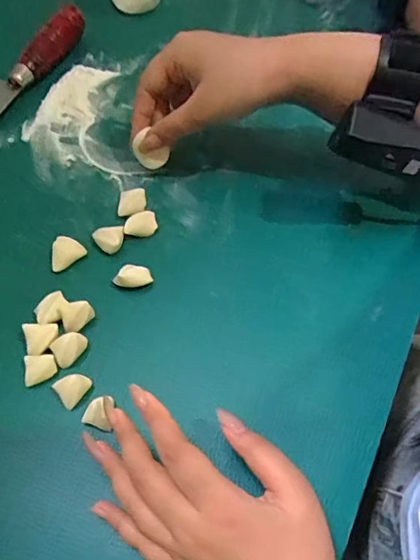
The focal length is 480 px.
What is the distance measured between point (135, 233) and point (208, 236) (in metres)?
0.060

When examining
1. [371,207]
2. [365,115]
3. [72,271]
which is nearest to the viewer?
[365,115]

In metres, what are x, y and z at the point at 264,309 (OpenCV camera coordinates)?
(0.041, 0.024, 0.377)

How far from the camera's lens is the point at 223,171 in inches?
17.54

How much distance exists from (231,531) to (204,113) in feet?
0.962

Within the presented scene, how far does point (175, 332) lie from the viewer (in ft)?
1.189

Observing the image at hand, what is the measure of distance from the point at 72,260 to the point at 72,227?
3.6cm

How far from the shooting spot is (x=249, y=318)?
0.373 meters

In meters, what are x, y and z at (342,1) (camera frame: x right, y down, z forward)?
(0.136, -0.287, 0.565)

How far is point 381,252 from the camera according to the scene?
0.405 metres

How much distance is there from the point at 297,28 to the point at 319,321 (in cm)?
36.1

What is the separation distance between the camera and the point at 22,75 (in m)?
0.488

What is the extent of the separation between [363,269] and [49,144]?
0.300m

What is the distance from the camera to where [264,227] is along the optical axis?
41.8cm

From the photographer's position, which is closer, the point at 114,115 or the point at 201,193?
the point at 201,193

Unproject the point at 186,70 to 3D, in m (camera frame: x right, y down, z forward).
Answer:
(-0.019, -0.152, 0.382)

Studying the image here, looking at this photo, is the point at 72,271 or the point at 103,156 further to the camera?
the point at 103,156

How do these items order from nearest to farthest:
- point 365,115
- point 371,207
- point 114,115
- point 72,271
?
point 365,115 < point 72,271 < point 371,207 < point 114,115

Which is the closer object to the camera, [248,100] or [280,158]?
[248,100]

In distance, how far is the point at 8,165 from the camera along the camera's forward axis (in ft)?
1.465

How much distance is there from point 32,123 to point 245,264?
0.253 metres

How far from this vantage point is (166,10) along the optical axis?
0.558m

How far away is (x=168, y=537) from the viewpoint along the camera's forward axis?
25.0 centimetres
